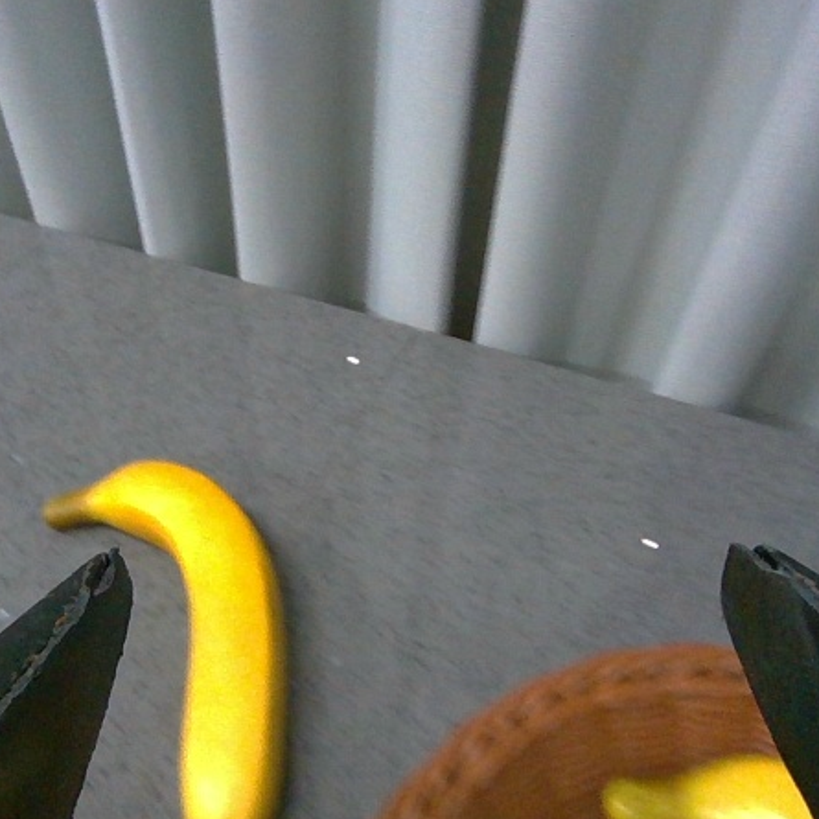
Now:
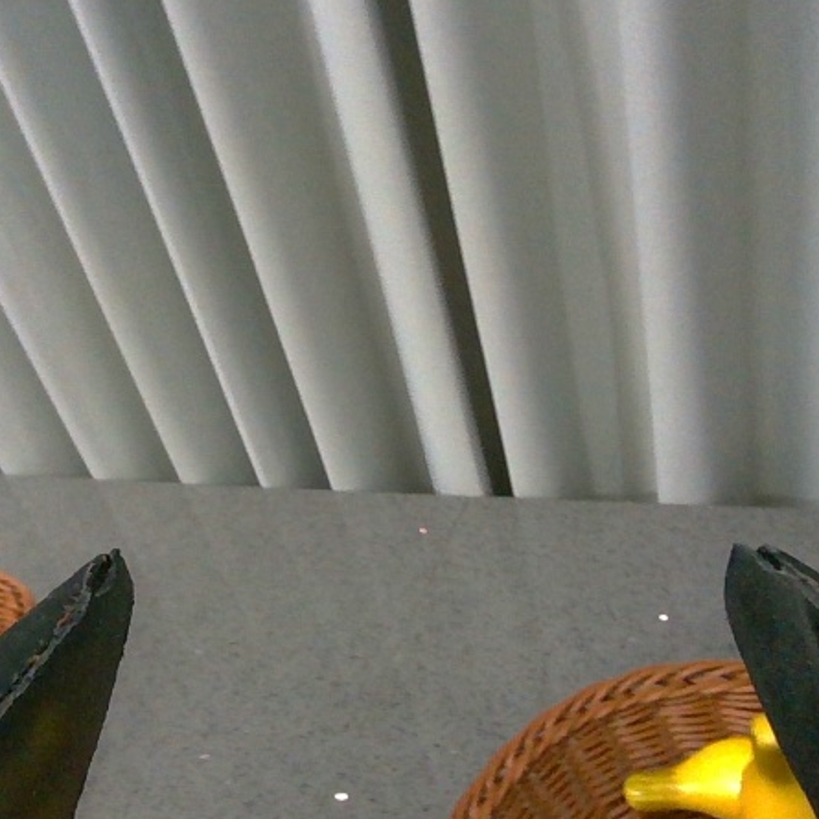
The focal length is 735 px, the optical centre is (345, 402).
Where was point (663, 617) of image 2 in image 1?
[650, 543]
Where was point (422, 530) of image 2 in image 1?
[352, 360]
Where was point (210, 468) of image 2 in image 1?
[79, 211]
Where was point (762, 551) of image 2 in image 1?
on the gripper
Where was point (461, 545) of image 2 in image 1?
[400, 391]
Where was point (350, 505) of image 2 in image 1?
[261, 304]
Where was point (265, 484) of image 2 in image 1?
[152, 251]
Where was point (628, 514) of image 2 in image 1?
[617, 399]
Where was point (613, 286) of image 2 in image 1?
[716, 89]
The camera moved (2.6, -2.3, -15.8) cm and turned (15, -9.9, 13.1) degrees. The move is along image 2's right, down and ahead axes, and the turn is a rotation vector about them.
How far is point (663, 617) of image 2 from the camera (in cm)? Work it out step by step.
Match in image 1: (650, 543)
Lens distortion: small
Corrected for the turn = (650, 543) rotated by (-15, 9.9, -13.1) degrees = (900, 677)
Shift in x = 900 - 663 = 237 px
Pixels from centre = 900 - 345 = 555 px
Depth = (focal length * move right - pixels from centre * move ahead) / shift = (735 * 2.6 - 555 * (-15.8)) / 237 = (1911 - (-8769)) / 237 = 10680 / 237 = 45.1 cm
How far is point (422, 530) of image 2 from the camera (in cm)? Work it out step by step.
Match in image 1: (352, 360)
Lens distortion: small
Corrected for the turn = (352, 360) rotated by (-15, 9.9, -13.1) degrees = (494, 539)
Shift in x = 494 - 422 = 72 px
Pixels from centre = 494 - 345 = 149 px
Depth = (focal length * move right - pixels from centre * move ahead) / shift = (735 * 2.6 - 149 * (-15.8)) / 72 = (1911 - (-2354.2)) / 72 = 4265.2 / 72 = 59.2 cm
